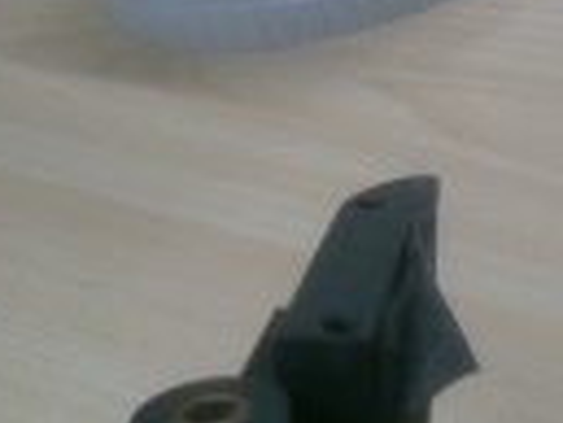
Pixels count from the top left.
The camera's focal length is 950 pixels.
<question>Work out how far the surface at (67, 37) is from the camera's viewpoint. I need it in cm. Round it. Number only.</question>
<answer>36</answer>
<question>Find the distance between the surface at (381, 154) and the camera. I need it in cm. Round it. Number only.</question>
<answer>25</answer>
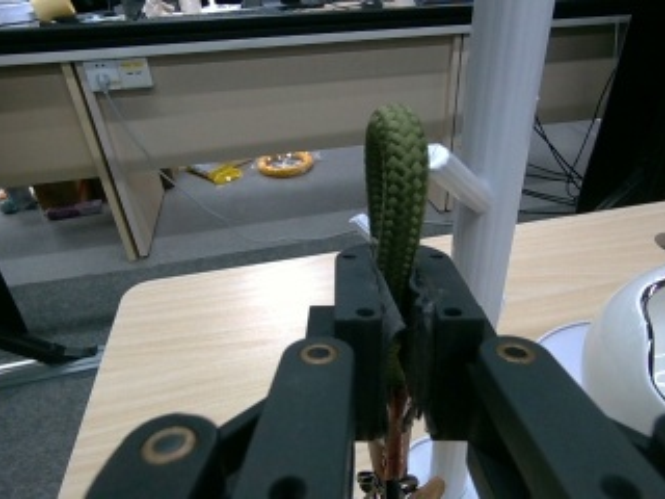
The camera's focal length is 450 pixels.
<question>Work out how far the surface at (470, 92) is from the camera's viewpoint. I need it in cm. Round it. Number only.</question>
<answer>13</answer>
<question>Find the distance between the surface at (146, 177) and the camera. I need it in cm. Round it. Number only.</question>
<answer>177</answer>
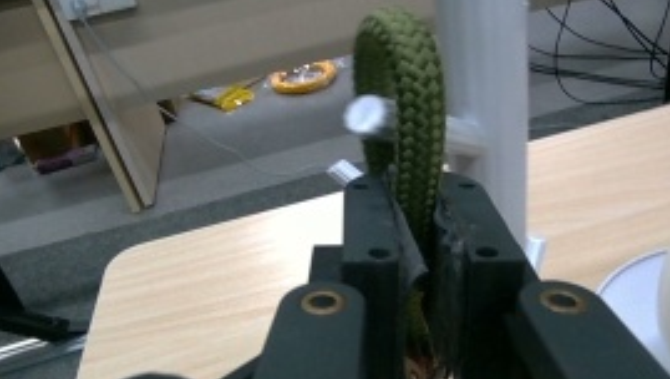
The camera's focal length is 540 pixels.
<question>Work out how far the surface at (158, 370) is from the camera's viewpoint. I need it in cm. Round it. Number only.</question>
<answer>34</answer>
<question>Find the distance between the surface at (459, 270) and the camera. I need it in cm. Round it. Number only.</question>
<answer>8</answer>
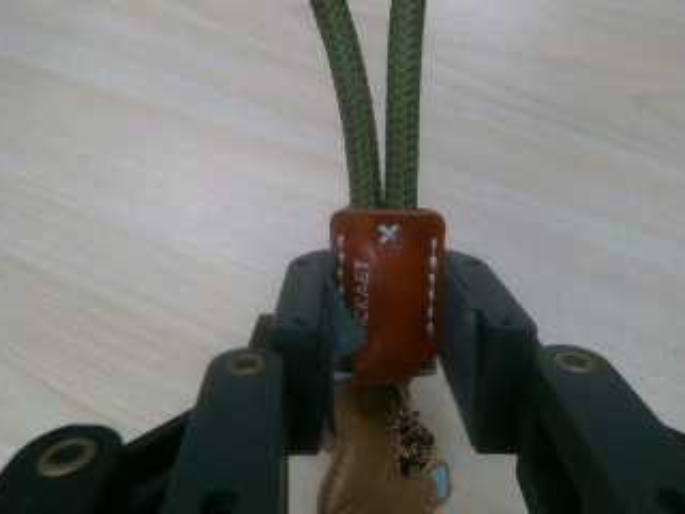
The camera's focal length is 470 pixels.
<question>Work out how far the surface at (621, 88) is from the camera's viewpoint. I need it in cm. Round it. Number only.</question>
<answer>18</answer>
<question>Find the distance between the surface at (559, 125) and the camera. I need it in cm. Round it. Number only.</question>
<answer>18</answer>
